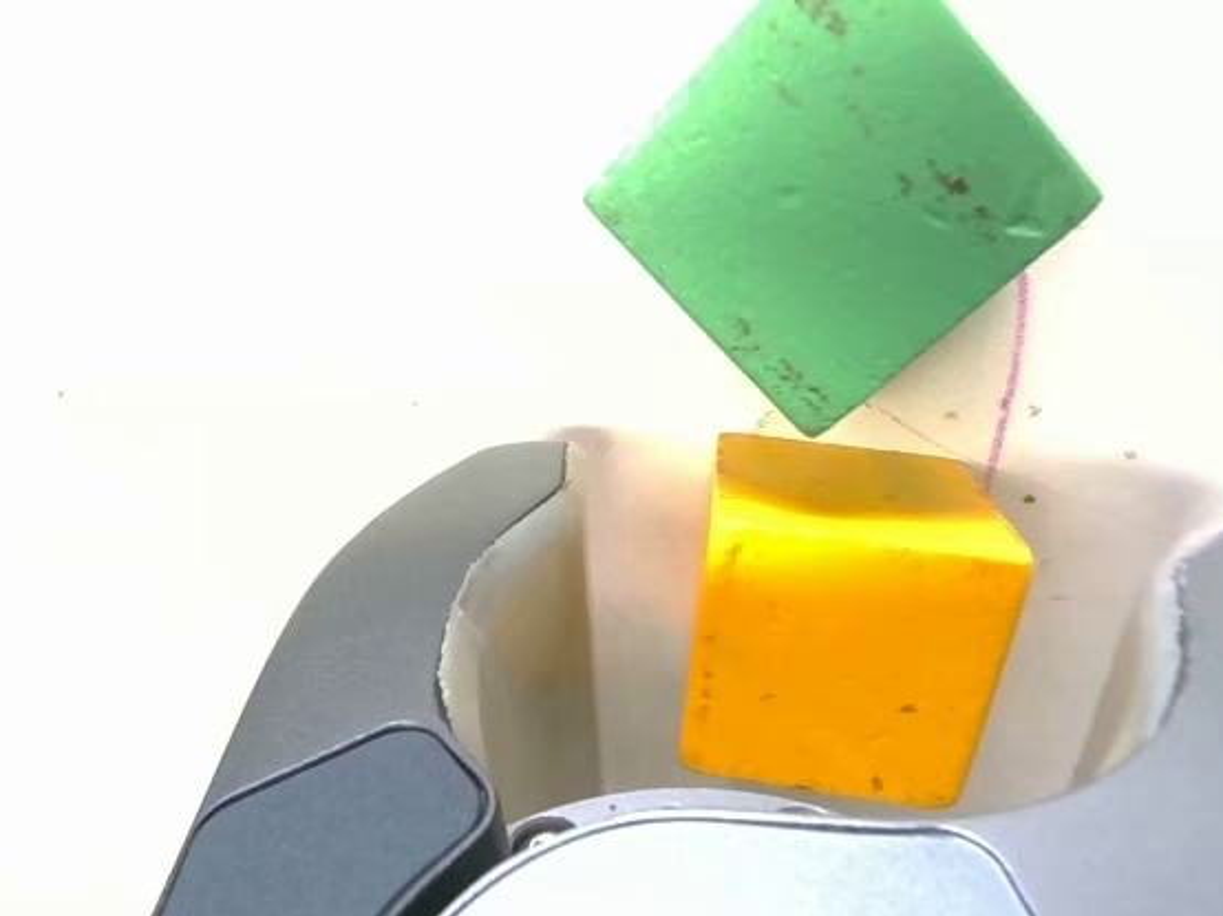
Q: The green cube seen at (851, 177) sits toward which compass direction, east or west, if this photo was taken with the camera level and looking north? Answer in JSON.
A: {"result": "east"}
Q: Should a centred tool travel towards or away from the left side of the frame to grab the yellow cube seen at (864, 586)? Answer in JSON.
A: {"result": "away from"}
